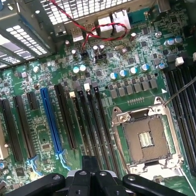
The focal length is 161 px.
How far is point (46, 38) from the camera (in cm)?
19.1
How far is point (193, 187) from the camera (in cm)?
20.7
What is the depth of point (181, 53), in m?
0.201
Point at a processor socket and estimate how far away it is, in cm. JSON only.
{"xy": [146, 138], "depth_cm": 21.3}
